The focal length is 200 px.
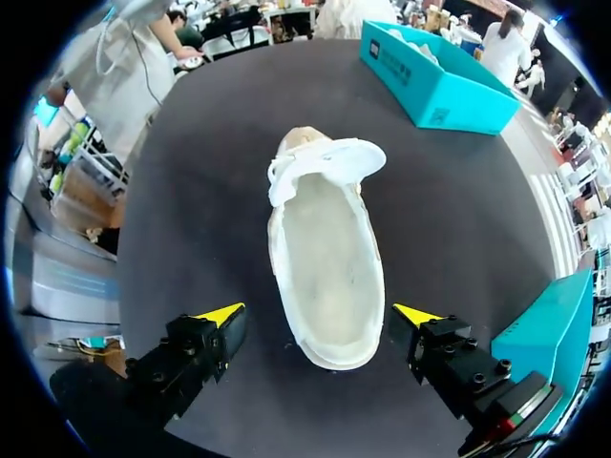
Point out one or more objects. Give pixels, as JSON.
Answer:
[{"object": "shoe", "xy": [325, 259]}]

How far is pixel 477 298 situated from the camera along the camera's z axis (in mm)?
224

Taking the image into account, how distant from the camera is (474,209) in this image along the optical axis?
0.875 feet

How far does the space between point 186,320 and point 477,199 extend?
41.1 cm

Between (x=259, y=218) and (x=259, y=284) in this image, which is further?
(x=259, y=218)

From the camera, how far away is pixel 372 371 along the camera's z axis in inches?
8.04

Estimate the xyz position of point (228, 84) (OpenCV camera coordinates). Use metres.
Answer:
(-0.245, -0.407, 0.390)

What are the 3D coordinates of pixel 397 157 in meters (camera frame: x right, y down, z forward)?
(0.129, -0.126, 0.295)

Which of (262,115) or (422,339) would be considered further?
(262,115)

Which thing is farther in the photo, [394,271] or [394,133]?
[394,133]

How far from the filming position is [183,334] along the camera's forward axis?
0.201 ft

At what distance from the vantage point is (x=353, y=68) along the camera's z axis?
1.296 feet

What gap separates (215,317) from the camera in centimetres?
8.5

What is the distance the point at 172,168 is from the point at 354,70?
0.496m

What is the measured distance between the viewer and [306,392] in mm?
197

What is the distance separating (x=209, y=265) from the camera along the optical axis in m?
0.248

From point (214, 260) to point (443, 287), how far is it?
31.9 centimetres

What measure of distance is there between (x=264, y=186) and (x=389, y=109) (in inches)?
11.61
